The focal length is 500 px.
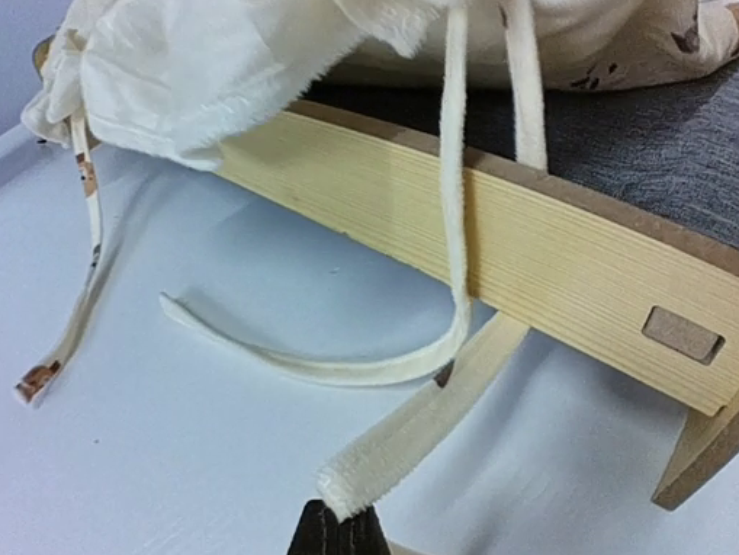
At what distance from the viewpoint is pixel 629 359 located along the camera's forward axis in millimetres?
123

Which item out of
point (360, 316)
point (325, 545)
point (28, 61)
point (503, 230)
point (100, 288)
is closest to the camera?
point (325, 545)

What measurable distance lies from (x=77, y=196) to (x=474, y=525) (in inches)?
13.90

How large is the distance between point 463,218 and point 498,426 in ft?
0.29

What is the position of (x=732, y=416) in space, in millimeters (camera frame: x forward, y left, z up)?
(103, -95, -36)

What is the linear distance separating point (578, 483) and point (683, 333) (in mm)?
80

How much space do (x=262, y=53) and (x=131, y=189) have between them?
261 mm

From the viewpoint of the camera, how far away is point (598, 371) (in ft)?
0.62

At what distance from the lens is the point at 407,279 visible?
0.783ft

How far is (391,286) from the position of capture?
0.775 feet

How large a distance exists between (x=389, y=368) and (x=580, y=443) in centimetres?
8.3

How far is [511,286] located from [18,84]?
0.65 metres

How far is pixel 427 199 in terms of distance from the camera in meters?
0.14

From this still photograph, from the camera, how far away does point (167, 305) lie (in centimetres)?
24.4

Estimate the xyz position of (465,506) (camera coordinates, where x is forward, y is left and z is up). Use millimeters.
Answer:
(162, -34, -81)

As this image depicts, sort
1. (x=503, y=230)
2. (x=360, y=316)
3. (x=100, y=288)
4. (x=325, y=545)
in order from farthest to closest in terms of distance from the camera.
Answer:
(x=100, y=288) > (x=360, y=316) > (x=503, y=230) > (x=325, y=545)

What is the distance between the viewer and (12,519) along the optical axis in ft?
0.55

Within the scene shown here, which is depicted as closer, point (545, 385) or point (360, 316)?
point (545, 385)

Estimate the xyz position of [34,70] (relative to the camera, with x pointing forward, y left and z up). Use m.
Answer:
(0.496, 0.424, 0.262)

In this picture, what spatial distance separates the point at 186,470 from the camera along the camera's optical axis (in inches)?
7.21

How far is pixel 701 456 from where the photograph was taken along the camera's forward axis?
0.385 feet

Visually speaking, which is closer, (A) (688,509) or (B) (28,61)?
(A) (688,509)
